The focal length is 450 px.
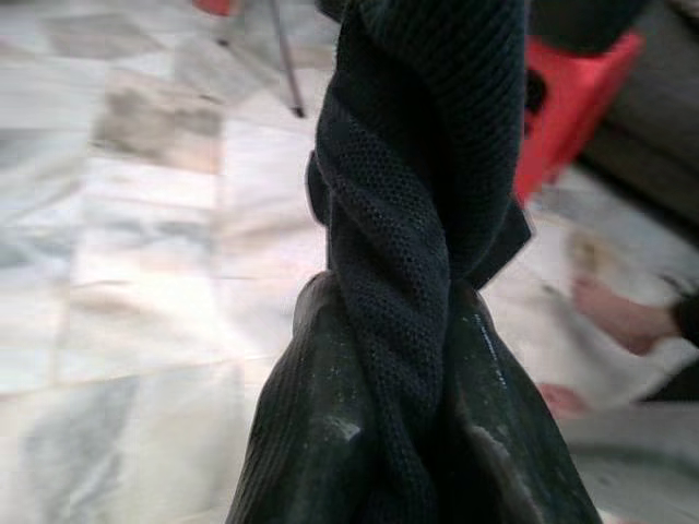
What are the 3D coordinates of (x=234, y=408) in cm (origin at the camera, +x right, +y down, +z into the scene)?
(-21.5, 25.6, 77.0)

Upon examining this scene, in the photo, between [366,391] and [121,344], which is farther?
[121,344]

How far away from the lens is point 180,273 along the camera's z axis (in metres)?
0.877

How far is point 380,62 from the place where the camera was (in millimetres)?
61

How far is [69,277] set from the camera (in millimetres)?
833

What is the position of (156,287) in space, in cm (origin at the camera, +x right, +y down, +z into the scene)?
(-39.0, 4.8, 85.4)

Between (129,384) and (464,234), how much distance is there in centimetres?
82.3

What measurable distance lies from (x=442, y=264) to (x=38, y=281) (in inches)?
38.36

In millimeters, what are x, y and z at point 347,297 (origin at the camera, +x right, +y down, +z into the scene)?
(-1, 5, 65)

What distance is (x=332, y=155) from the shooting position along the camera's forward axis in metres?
0.065

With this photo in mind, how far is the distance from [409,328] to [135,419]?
0.802 metres

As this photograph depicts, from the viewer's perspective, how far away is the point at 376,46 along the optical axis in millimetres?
60

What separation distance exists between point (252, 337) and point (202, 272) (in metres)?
0.175

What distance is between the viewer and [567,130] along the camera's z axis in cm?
101.5

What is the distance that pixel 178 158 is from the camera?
103.8 centimetres

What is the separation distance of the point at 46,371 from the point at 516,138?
893 millimetres

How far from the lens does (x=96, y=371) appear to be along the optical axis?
2.470 feet

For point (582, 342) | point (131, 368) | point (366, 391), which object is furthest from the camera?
point (582, 342)

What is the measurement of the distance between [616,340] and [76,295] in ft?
3.592

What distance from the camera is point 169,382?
768 mm

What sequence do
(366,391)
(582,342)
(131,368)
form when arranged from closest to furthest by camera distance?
(366,391), (131,368), (582,342)

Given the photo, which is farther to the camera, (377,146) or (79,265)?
(79,265)

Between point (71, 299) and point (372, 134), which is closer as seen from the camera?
point (372, 134)
